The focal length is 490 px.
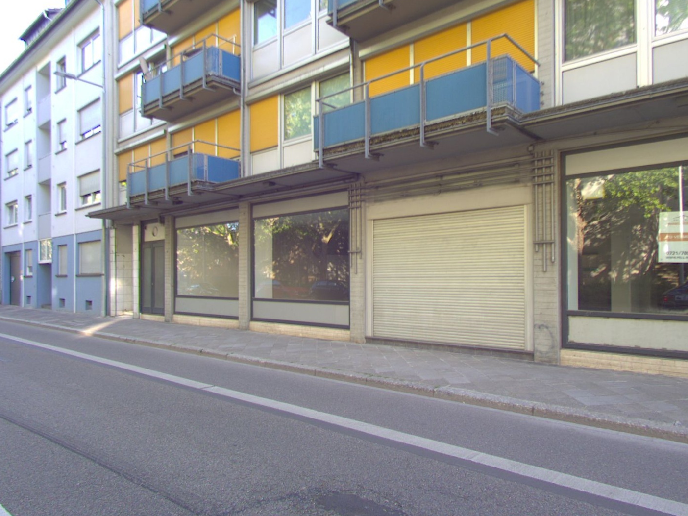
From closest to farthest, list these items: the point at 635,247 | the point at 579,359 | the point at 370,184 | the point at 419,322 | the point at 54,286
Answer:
the point at 579,359 < the point at 419,322 < the point at 370,184 < the point at 635,247 < the point at 54,286

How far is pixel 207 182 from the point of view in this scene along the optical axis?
12485 mm

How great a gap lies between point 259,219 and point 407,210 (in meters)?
4.68

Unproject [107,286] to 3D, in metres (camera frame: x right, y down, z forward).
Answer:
(-9.11, 1.09, 18.74)

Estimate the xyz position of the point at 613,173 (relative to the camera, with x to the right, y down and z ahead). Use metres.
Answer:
(4.09, -1.24, 7.47)

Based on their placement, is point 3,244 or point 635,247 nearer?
point 635,247

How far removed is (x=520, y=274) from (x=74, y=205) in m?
19.5

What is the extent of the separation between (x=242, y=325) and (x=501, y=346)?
715 centimetres

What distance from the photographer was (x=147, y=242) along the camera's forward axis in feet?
55.6

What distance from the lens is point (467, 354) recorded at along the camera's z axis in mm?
8843

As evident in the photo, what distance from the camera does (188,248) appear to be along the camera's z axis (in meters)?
16.2

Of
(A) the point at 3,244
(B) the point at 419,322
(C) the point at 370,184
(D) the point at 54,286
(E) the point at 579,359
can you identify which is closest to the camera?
(E) the point at 579,359

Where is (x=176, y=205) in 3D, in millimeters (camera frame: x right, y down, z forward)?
(-4750, -1455, 13826)

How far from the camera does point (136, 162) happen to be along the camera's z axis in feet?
47.3

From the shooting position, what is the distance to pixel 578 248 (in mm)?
8279

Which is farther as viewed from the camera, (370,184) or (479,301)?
(370,184)

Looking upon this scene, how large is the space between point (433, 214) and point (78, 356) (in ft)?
25.4

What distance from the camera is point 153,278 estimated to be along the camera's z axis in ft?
54.4

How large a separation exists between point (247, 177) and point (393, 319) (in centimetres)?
588

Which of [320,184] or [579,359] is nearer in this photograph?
[579,359]

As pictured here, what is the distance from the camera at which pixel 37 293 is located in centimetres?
2452

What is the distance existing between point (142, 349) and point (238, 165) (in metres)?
5.27

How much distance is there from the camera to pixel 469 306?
29.2 ft
